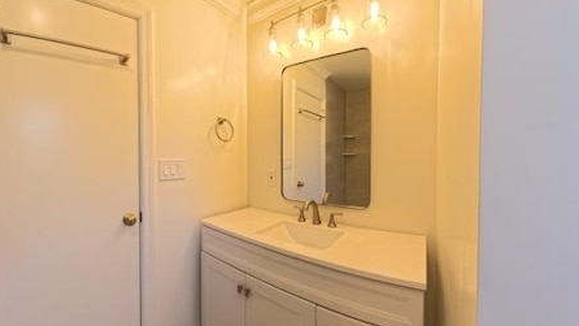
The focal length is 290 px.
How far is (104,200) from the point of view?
4.80 ft

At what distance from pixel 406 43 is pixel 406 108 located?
34 centimetres

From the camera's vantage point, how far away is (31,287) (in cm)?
124

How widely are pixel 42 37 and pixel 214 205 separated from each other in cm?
130

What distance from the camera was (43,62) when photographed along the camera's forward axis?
1246 mm

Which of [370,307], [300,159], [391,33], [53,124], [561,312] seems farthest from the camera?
[300,159]

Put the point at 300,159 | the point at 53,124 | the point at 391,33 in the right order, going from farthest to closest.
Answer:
the point at 300,159
the point at 391,33
the point at 53,124

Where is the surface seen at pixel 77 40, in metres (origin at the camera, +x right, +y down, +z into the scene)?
(-1.02, -0.58, 1.34)

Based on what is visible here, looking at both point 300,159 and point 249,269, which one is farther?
point 300,159

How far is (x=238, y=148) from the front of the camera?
88.6 inches

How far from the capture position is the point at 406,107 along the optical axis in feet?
5.14

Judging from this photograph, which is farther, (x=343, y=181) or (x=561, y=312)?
(x=343, y=181)

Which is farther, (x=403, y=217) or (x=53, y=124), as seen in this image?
(x=403, y=217)

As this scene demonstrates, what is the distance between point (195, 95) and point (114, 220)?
0.89m

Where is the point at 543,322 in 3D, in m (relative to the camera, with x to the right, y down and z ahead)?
(0.27, 0.17, 0.32)

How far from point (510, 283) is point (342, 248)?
3.51 ft

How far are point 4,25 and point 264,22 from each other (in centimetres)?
148

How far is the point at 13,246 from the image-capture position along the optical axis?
1191 mm

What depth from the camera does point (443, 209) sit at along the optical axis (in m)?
1.18

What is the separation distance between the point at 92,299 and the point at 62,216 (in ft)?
1.48

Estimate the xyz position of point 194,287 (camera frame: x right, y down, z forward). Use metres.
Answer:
(-0.62, 0.80, 1.86)

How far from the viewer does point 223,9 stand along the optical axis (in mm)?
2067

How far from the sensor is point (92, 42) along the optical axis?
1391mm
